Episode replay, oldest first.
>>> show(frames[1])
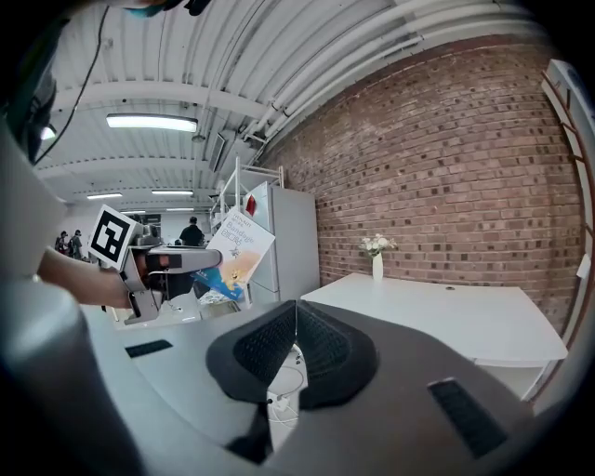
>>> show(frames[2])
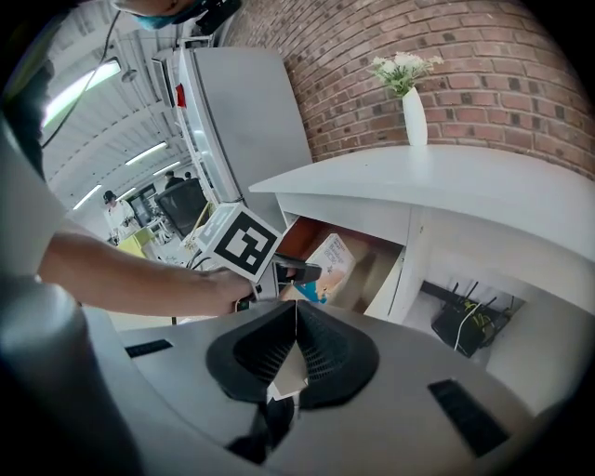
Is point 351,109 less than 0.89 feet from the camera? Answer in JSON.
{"result": false}
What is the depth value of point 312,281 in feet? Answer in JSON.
{"result_ft": 0.9}
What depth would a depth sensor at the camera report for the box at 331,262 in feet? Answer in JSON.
{"result_ft": 0.9}
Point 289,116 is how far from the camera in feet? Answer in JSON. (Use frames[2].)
{"result_ft": 2.1}
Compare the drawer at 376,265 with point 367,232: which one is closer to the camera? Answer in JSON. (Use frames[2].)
{"result": "point 367,232"}
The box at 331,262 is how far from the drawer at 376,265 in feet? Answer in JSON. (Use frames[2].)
{"result_ft": 0.4}
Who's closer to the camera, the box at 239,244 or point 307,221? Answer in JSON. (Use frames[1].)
{"result": "box at 239,244"}
